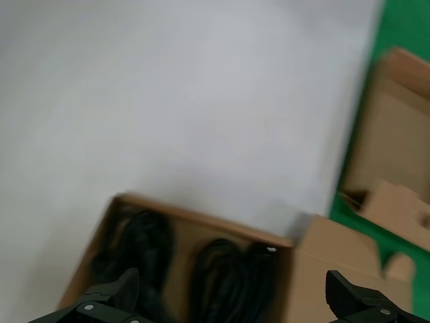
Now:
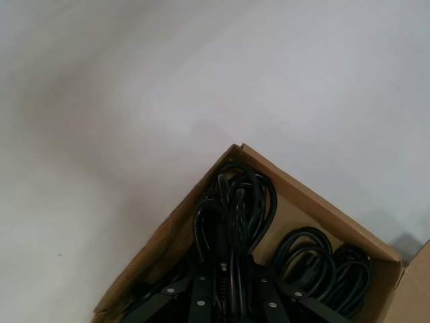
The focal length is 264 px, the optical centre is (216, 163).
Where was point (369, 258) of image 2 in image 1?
[274, 248]
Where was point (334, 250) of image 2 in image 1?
[244, 251]
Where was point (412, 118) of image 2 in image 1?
[280, 112]
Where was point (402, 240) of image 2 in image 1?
[300, 219]
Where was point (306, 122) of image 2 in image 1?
[189, 144]
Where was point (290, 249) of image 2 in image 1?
[205, 267]
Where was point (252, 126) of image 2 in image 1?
[138, 165]
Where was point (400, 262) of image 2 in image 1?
[293, 247]
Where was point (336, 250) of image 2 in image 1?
[246, 250]
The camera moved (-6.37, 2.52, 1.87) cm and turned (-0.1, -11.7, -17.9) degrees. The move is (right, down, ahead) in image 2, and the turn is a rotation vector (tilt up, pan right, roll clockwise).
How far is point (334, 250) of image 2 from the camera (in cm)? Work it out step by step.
Match in image 1: (244, 251)
Lens distortion: small
With the camera's turn undone = (244, 251) rotated by (0.1, 11.7, 17.9) degrees = (270, 266)
Disparity in x = 270 − 334 = -64 px
Pixels from centre = 270 − 216 = 54 px
Depth = (focal length × move right − pixels from centre × move ahead) ÷ disparity = (264 × (-6.37) − 54 × 1.87) ÷ (-64) = (-1681.68 − 100.98) ÷ (-64) = -1782.66 ÷ (-64) = 27.9 cm
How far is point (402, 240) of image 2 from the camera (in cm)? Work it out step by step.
Match in image 1: (300, 219)
Lens distortion: small
With the camera's turn undone = (300, 219) rotated by (0.1, 11.7, 17.9) degrees = (339, 257)
Disparity in x = 339 − 402 = -63 px
Pixels from centre = 339 − 216 = 123 px
Depth = (focal length × move right − pixels from centre × move ahead) ÷ disparity = (264 × (-6.37) − 123 × 1.87) ÷ (-63) = (-1681.68 − 230.01) ÷ (-63) = -1911.69 ÷ (-63) = 30.3 cm
